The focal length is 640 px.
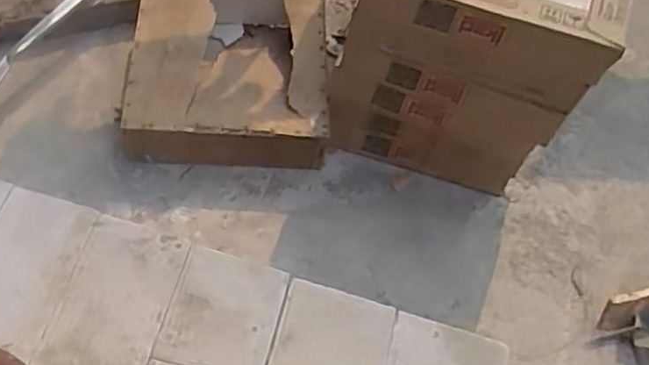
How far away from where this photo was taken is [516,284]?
1399 mm

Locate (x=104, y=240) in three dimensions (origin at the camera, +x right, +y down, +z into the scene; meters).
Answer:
(-0.436, 0.117, 1.228)

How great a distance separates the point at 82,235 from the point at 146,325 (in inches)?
9.13

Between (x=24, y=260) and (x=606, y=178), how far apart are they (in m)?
1.27

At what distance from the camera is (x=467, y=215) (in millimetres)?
1456

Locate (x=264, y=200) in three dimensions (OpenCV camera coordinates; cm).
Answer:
(-13.6, 3.9, 141.8)

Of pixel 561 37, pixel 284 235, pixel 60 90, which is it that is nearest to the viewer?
pixel 561 37

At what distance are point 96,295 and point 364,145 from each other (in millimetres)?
668

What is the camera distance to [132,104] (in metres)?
1.32

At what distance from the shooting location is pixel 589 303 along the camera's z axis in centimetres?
140.5

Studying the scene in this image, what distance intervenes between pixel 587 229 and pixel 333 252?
1.773 feet

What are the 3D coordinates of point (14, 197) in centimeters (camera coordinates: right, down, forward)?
(-64.2, 3.4, 124.7)

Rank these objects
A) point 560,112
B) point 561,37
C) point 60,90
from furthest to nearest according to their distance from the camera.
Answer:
point 60,90 > point 560,112 > point 561,37

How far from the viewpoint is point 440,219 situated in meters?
1.45

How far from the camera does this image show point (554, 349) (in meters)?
1.33

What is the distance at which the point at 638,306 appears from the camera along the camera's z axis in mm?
1322

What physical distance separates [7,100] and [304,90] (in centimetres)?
75.3

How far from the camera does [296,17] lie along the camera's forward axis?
4.837ft

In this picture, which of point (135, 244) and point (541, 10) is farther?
point (135, 244)

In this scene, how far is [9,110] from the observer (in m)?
1.47

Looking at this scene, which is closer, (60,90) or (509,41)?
(509,41)

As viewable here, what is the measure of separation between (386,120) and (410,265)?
299 millimetres
